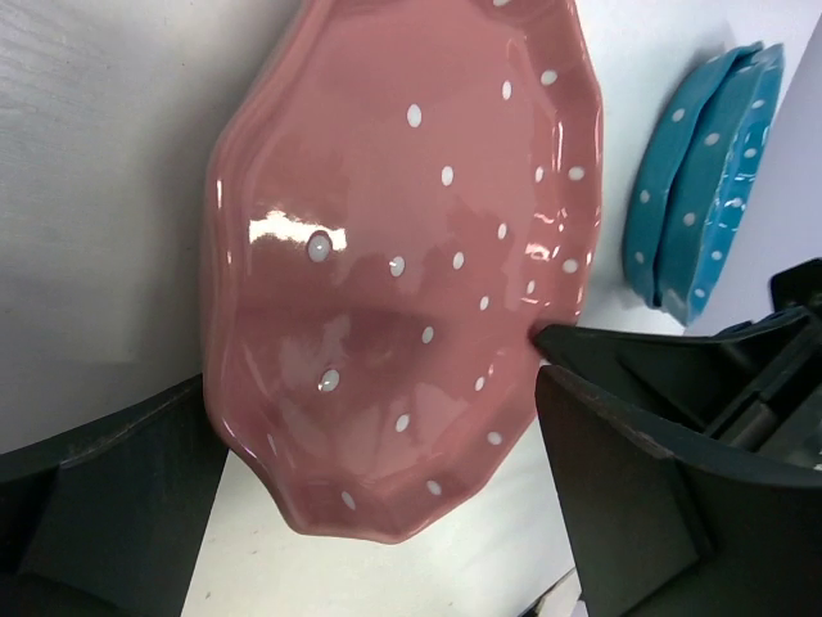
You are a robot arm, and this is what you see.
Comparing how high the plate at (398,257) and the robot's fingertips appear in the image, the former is higher.
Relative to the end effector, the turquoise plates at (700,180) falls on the right.
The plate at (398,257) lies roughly 1.6 inches from the fingertips.
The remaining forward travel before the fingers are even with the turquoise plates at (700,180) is 6.5 inches.
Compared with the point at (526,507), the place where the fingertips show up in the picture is higher.
